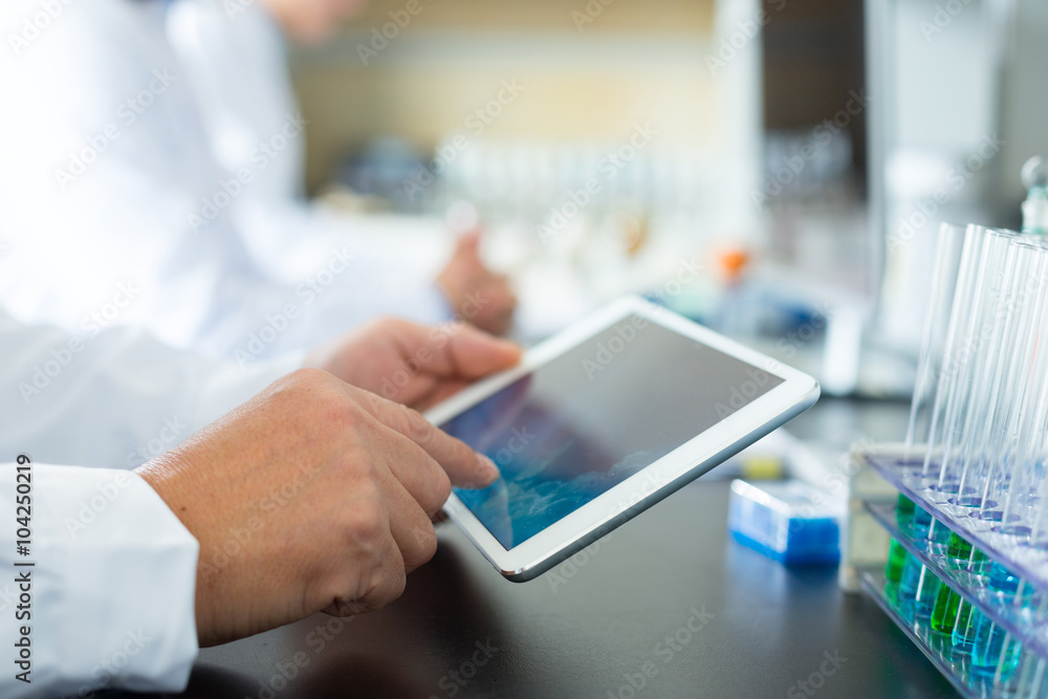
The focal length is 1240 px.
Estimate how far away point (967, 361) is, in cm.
55.0
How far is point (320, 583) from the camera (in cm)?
52.5
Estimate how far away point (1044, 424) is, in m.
0.494
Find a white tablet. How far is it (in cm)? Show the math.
Pixel: (609, 430)
Endpoints: (445, 505), (769, 357)
Size in pixels = √((769 - 445)² + (505 - 357)²) = 356 px
True size ≈ 17.5 cm
Distance from the camera = focal length × true size / size in pixels = 1240 × 17.5 / 356 = 61.0 cm
